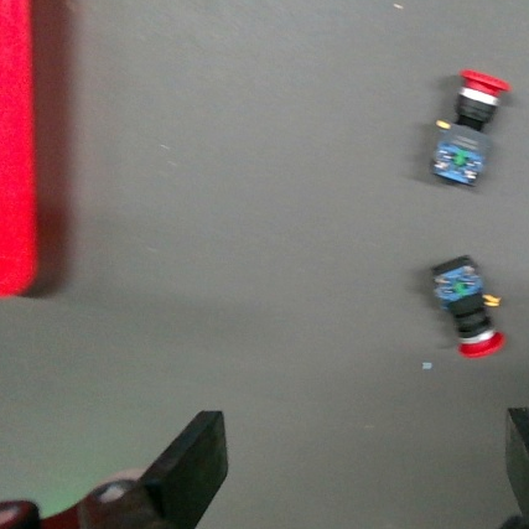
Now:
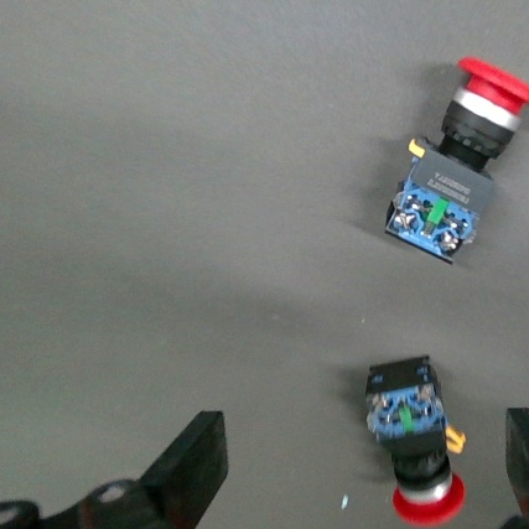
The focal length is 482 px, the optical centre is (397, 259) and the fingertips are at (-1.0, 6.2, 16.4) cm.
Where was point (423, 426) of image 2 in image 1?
[471, 292]
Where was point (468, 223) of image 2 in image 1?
[480, 162]
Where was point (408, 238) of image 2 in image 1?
[446, 175]
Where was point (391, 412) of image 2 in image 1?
[449, 286]
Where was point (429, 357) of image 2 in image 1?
[468, 255]
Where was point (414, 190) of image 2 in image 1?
[444, 147]
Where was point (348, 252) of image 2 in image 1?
[410, 194]
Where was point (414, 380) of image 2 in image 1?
[461, 266]
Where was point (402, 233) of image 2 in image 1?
[441, 173]
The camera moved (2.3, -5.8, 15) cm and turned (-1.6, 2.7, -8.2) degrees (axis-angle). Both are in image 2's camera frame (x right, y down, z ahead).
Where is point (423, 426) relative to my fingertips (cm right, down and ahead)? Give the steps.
Match in image 1: (471, 292)
Lens distortion: small
Corrected for the turn = (471, 292) rotated by (1.6, -2.7, 8.2) degrees = (443, 287)
Disparity in y = 287 - 426 = -139 px
Pixels from centre = 287 - 259 = 28 px
Depth = (focal length × move down - pixels from centre × move ahead) / disparity = (482 × (-5.8) - 28 × 15) / (-139) = (-2795.6 - 420) / (-139) = -3215.6 / (-139) = 23.1 cm
Right of the camera = (x - centre x) × depth / focal length = (423 - 397) × 23.1 / 482 = 1.2 cm
Down from the camera = (y - centre y) × depth / focal length = (426 - 259) × 23.1 / 482 = 8.0 cm
Offset = (right, down, depth) - fingertips = (1.2, 8.0, 23.1) - (-1.0, 6.2, 16.4) = (2.2, 1.8, 6.7) cm
Between the fingers? no
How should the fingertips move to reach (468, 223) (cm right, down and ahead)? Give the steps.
Match in image 1: (480, 162)
Lens distortion: small
Corrected for the turn = (480, 162) rotated by (1.6, -2.7, 8.2) degrees = (471, 160)
Disparity in y = 160 - 223 = -63 px
Pixels from centre = 160 - 259 = -99 px
Depth = (focal length × move down - pixels from centre × move ahead) / disparity = (482 × (-5.8) - (-99) × 15) / (-63) = (-2795.6 - (-1485)) / (-63) = -1310.6 / (-63) = 20.8 cm
Right of the camera = (x - centre x) × depth / focal length = (468 - 397) × 20.8 / 482 = 3.1 cm
Down from the camera = (y - centre y) × depth / focal length = (223 - 259) × 20.8 / 482 = -1.6 cm
Offset = (right, down, depth) - fingertips = (3.1, -1.6, 20.8) - (-1.0, 6.2, 16.4) = (4.1, -7.8, 4.4) cm
Between the fingers? no
